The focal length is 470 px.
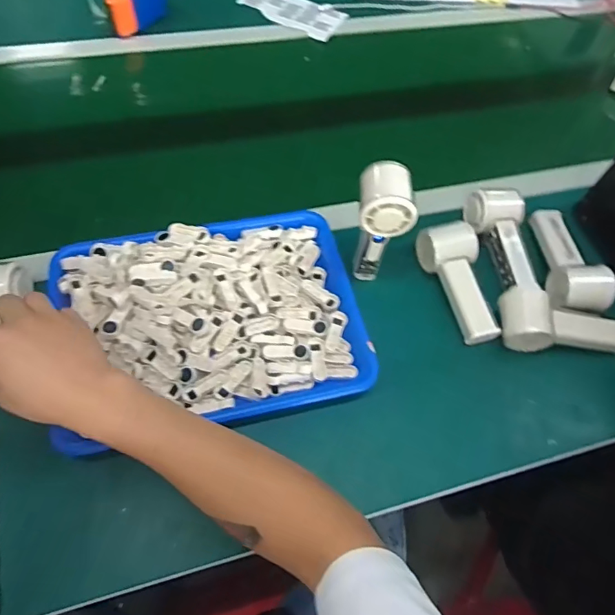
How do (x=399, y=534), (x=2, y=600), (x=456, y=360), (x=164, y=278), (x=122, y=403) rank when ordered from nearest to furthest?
1. (x=122, y=403)
2. (x=2, y=600)
3. (x=164, y=278)
4. (x=456, y=360)
5. (x=399, y=534)

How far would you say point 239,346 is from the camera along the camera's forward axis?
52.4cm

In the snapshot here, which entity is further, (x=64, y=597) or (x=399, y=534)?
(x=399, y=534)

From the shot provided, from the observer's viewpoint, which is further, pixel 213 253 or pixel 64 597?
pixel 213 253

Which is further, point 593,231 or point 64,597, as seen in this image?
point 593,231

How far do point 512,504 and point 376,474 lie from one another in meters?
0.337

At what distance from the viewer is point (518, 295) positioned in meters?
0.569

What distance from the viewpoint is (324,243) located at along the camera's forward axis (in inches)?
23.68

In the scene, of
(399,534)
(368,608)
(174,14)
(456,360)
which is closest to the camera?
(368,608)

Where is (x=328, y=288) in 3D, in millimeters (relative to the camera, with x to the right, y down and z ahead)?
(26, -23, 582)

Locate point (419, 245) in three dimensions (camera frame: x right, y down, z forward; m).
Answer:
(0.142, -0.079, 0.607)

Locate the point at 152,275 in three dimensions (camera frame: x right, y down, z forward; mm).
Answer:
(-171, -35, 521)

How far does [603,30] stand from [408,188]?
0.990 metres

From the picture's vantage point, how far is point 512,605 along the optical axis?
0.870 meters

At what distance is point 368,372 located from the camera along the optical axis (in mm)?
518

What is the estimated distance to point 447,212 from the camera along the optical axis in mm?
659

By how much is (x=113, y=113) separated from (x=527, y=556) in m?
1.011

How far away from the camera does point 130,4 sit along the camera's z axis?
0.796 metres

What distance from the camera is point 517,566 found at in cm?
70.6

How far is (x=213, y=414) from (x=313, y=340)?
0.139m

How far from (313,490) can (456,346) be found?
0.294m

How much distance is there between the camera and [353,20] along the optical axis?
89.4 centimetres

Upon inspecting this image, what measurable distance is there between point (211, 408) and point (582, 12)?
1.084m
